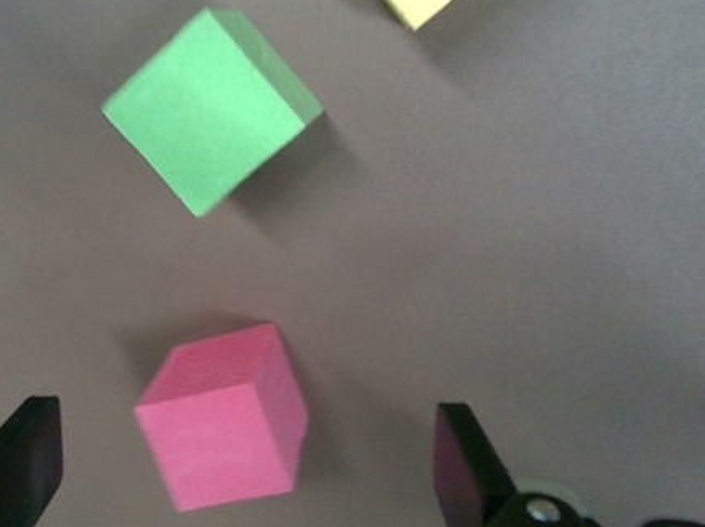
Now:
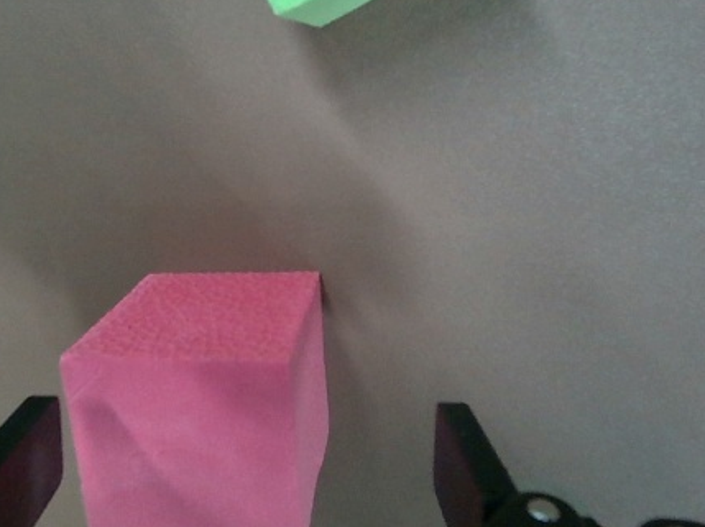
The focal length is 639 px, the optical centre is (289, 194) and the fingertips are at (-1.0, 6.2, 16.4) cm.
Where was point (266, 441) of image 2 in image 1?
[250, 426]
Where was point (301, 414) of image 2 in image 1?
[273, 408]
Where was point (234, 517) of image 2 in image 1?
[247, 475]
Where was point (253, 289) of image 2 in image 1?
[234, 342]
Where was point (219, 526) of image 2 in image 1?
[240, 481]
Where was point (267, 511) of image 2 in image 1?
[263, 467]
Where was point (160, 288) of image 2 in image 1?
[182, 354]
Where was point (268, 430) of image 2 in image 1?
[250, 420]
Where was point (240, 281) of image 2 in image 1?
[227, 339]
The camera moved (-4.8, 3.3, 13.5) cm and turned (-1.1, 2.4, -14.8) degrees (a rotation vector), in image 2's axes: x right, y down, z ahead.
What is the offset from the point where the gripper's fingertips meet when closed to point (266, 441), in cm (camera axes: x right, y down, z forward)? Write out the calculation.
Match in image 1: (250, 426)
Lens distortion: small
Without the rotation = (250, 426) rotated by (1.1, -2.4, 14.8) degrees = (167, 393)
Disparity in x = 167 - 266 = -99 px
Pixels from centre = 167 - 289 = -122 px
Depth = (focal length × move right - pixels from centre × move ahead) / disparity = (639 × (-4.8) - (-122) × 13.5) / (-99) = (-3067.2 - (-1647)) / (-99) = -1420.2 / (-99) = 14.3 cm
Right of the camera = (x - centre x) × depth / focal length = (266 - 289) × 14.3 / 639 = -0.5 cm
Down from the camera = (y - centre y) × depth / focal length = (441 - 194) × 14.3 / 639 = 5.5 cm
From the fingertips = (right, down, depth) - fingertips = (-0.5, 5.5, 14.3) - (-1.0, 6.2, 16.4) = (0.5, -0.7, -2.1) cm
If I closed now, would that point be between the fingertips? yes
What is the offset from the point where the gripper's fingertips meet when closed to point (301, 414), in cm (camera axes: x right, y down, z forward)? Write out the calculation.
Match in image 1: (273, 408)
Lens distortion: small
Without the rotation = (273, 408) rotated by (1.1, -2.4, 14.8) degrees = (194, 381)
Disparity in x = 194 - 301 = -107 px
Pixels from centre = 194 - 289 = -95 px
Depth = (focal length × move right - pixels from centre × move ahead) / disparity = (639 × (-4.8) - (-95) × 13.5) / (-107) = (-3067.2 - (-1282.5)) / (-107) = -1784.7 / (-107) = 16.7 cm
Right of the camera = (x - centre x) × depth / focal length = (301 - 289) × 16.7 / 639 = 0.3 cm
Down from the camera = (y - centre y) × depth / focal length = (414 - 194) × 16.7 / 639 = 5.7 cm
From the fingertips = (right, down, depth) - fingertips = (0.3, 5.7, 16.7) - (-1.0, 6.2, 16.4) = (1.3, -0.5, 0.3) cm
If I closed now, would that point be between the fingertips? yes
